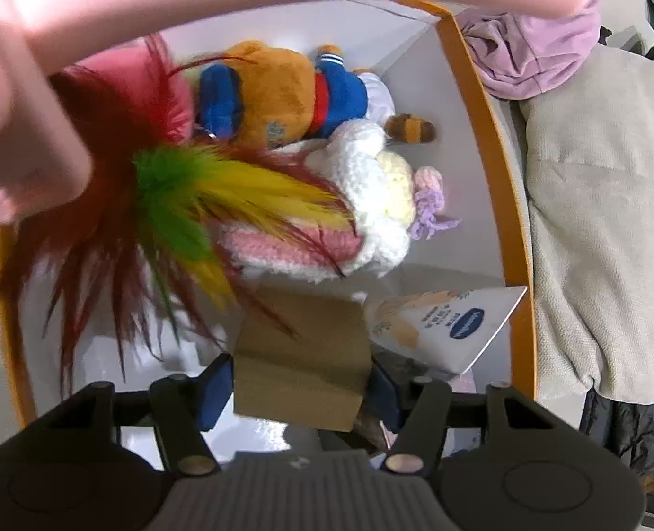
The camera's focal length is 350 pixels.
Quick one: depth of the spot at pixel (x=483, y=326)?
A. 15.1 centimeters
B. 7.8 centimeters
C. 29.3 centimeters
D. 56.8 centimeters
A. 15.1 centimeters
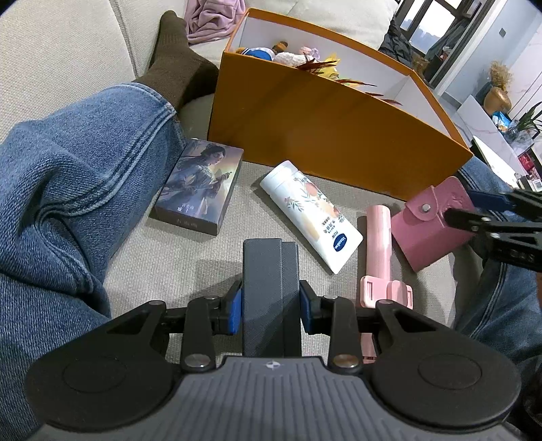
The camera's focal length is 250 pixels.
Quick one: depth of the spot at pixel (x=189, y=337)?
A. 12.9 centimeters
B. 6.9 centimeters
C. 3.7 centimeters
B. 6.9 centimeters
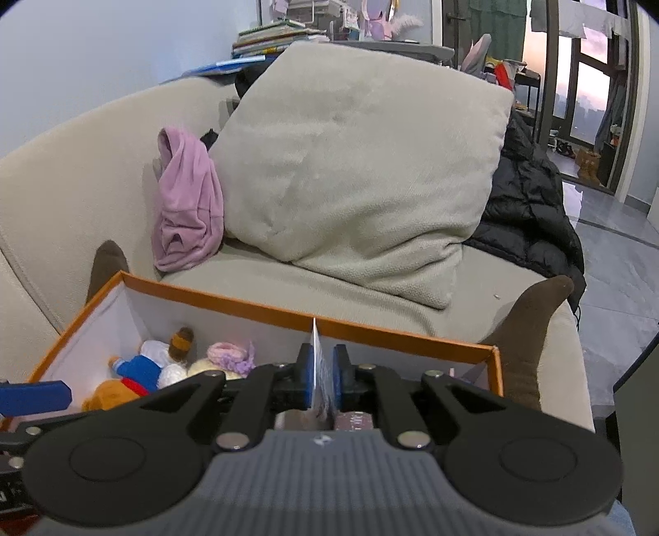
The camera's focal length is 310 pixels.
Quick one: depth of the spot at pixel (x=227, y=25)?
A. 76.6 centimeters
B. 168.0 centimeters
A. 76.6 centimeters
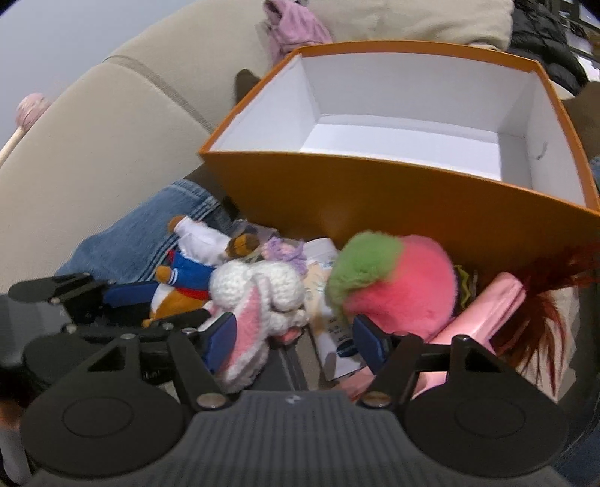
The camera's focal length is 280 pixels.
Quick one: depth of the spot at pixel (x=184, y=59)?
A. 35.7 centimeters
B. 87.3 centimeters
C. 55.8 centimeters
A. 35.7 centimeters
